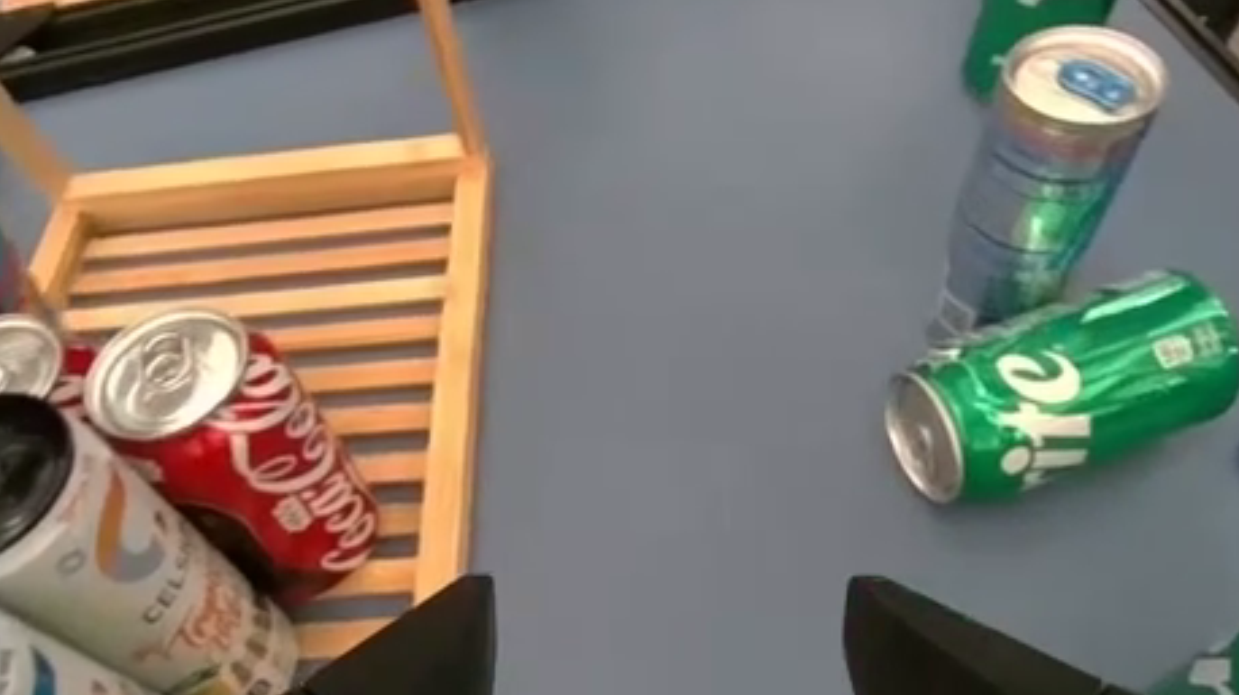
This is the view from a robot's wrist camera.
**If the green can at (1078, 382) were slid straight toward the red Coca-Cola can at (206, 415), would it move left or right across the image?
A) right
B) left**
B

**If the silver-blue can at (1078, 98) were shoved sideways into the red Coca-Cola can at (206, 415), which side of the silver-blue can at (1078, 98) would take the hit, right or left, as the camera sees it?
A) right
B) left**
B

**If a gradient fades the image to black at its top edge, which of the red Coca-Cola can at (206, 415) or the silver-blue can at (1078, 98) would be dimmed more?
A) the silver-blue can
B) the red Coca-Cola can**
A

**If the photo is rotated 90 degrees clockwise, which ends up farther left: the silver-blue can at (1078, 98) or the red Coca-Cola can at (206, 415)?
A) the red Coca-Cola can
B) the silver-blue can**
A

